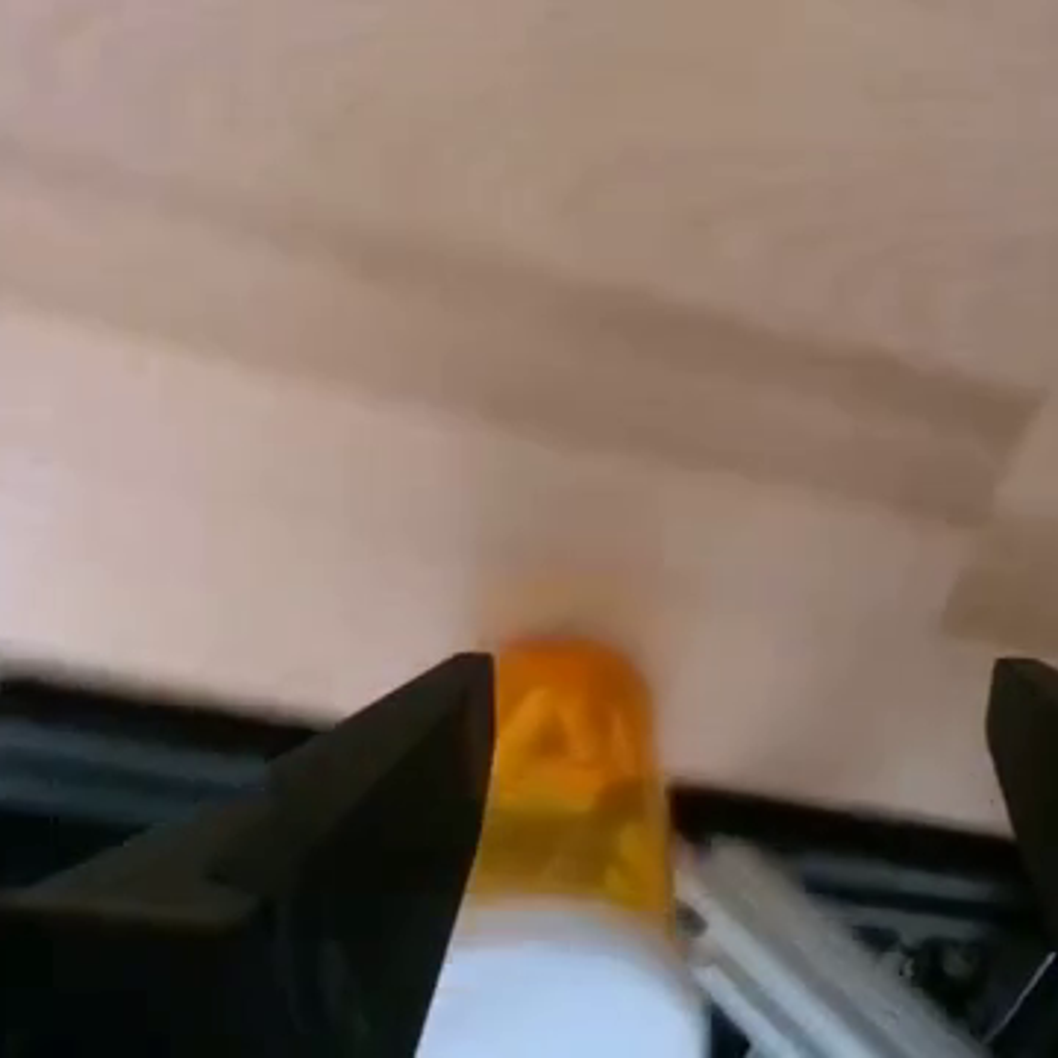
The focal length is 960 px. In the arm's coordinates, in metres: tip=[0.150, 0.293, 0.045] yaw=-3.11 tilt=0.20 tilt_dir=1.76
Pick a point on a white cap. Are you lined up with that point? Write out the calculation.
White cap: pixel (562, 985)
Spot straight below the gripper: (714, 450)
Error right in the picture: about -0.023 m
Error up in the picture: about -0.044 m
Picture right, in the arm's axes = (cos(yaw), sin(yaw)) = (cos(-3.11), sin(-3.11)) = (-1.000, -0.032)
Picture up, in the arm's axes = (-sin(yaw), cos(yaw)) = (0.032, -1.000)
Move = error right * picture right + error up * picture up = -0.023 * (-1.000, -0.032) + (-0.044) * (0.032, -1.000) = (0.022, 0.045) m
New position = tip + move = (0.150, 0.293) + (0.022, 0.045) = (0.172, 0.338) m
Distance to move = sqrt(0.022^2 + 0.045^2) = 0.050 m
Lined up (within 0.02 m)? 0.050 >= 0.02, so no
